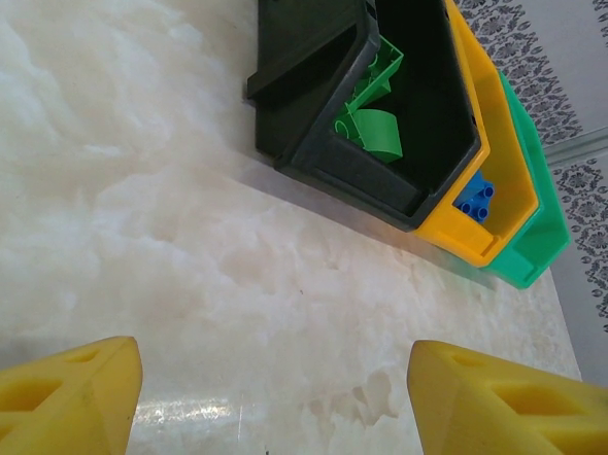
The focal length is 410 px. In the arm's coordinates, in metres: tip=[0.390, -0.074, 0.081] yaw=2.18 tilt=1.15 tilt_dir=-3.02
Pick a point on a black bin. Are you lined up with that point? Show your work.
Black bin: pixel (309, 24)
Going straight down, the gripper lands at: (130, 375)
Gap right in the picture: about 0.039 m
Gap up in the picture: about 0.164 m
Picture right, in the arm's axes = (cos(yaw), sin(yaw)) = (cos(2.18), sin(2.18)) = (-0.572, 0.820)
Picture up, in the arm's axes = (-sin(yaw), cos(yaw)) = (-0.820, -0.572)
Move = gap right * picture right + gap up * picture up = 0.039 * (-0.572, 0.820) + 0.164 * (-0.820, -0.572) = (-0.157, -0.062) m
New position = tip + move = (0.390, -0.074) + (-0.157, -0.062) = (0.233, -0.136) m
Length of the move = sqrt((-0.157)^2 + (-0.062)^2) = 0.169 m
Lined up (within 0.02 m)? 0.169 >= 0.02, so no
